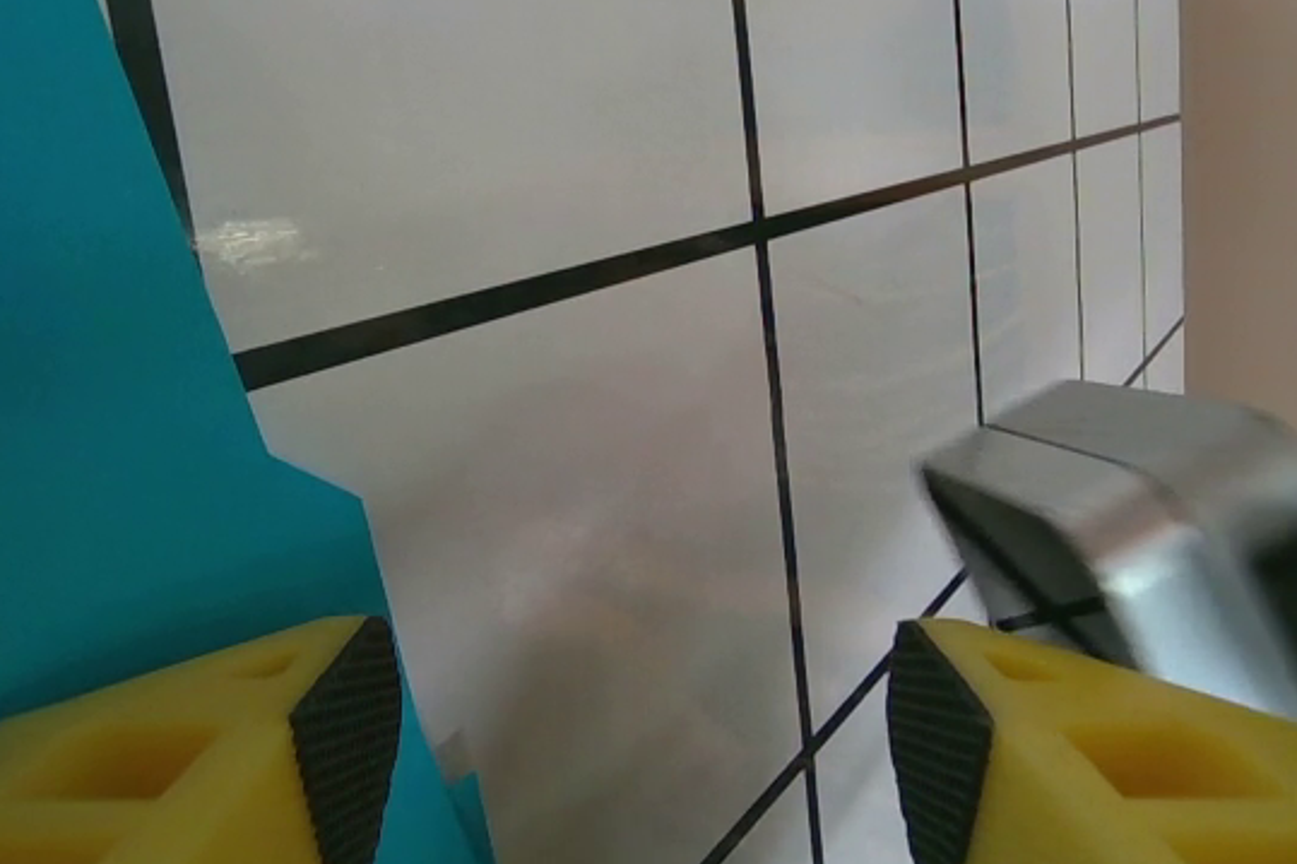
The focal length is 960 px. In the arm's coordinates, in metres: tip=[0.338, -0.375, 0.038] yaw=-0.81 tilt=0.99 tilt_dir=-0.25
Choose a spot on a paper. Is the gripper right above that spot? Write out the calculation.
Paper: at (34, 359)
Going straight down, the gripper lands at: (443, 604)
Offset right in the picture ~ -0.044 m
Offset up in the picture ~ 0.031 m
Picture right, in the arm's axes = (cos(yaw), sin(yaw)) = (cos(-0.81), sin(-0.81)) = (0.689, -0.724)
Picture up, in the arm's axes = (-sin(yaw), cos(yaw)) = (0.724, 0.689)
Move = offset right * picture right + offset up * picture up = -0.044 * (0.689, -0.724) + 0.031 * (0.724, 0.689) = (-0.008, 0.053) m
New position = tip + move = (0.338, -0.375) + (-0.008, 0.053) = (0.330, -0.322) m
Length of the move = sqrt((-0.008)**2 + 0.053**2) = 0.054 m
Lined up (within 0.02 m)? 0.054 >= 0.02, so no
